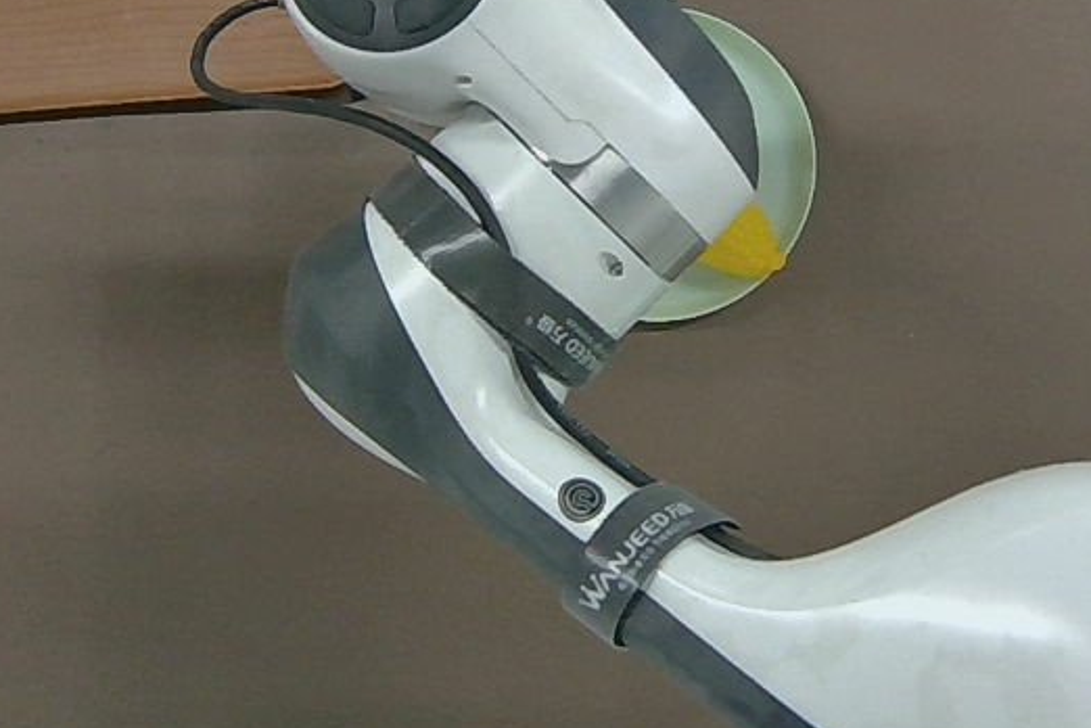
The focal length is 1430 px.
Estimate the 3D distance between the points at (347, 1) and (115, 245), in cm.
49.5
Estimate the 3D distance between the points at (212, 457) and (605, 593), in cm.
49.5
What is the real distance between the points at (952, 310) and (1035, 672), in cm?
47.6
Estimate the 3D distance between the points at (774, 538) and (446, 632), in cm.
19.7
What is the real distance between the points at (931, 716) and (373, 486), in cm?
52.6
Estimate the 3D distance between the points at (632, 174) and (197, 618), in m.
0.526
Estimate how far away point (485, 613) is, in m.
0.828
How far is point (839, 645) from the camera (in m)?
0.398
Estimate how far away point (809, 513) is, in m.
0.837
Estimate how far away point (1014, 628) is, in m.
0.380
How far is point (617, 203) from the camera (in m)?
0.459
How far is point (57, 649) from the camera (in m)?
0.816
